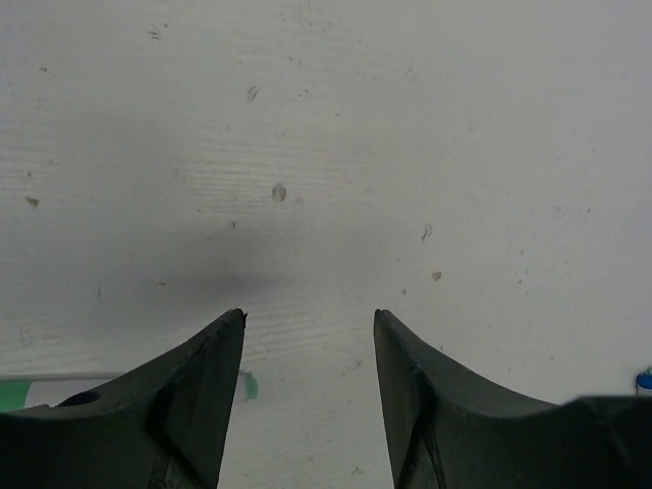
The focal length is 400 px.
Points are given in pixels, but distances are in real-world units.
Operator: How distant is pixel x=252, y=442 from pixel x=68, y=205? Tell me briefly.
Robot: The estimated distance from pixel x=252, y=442 to pixel x=68, y=205 is 14.1 centimeters.
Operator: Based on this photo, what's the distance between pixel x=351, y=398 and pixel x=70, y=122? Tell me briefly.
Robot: The Euclidean distance from pixel x=351, y=398 to pixel x=70, y=122 measures 18.8 centimeters.
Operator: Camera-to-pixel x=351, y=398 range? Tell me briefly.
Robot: The range from the camera to pixel x=351, y=398 is 22.3 centimeters.
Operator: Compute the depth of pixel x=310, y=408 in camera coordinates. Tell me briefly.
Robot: In camera coordinates, pixel x=310, y=408 has a depth of 21.3 centimeters.
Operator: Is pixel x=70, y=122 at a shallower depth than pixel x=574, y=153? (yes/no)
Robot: Yes.
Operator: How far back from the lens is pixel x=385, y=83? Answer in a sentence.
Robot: From the viewpoint of this photo, pixel x=385, y=83 is 20.1 centimeters away.
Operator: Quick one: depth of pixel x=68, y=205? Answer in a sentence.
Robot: In this image, the depth of pixel x=68, y=205 is roughly 15.4 centimeters.
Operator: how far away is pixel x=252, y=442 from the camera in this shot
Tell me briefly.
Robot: Along the camera's viewing axis, pixel x=252, y=442 is 20.2 centimeters out.
